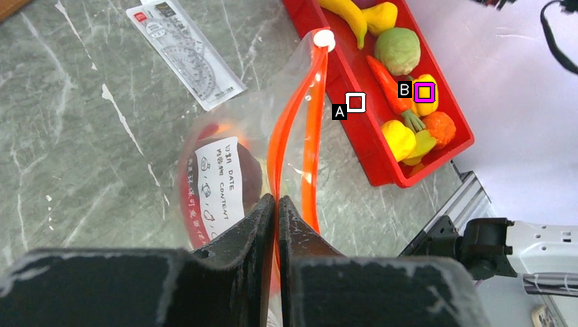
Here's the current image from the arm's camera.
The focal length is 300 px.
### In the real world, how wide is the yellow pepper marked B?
2.2 inches

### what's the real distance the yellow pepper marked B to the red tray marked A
8.4 inches

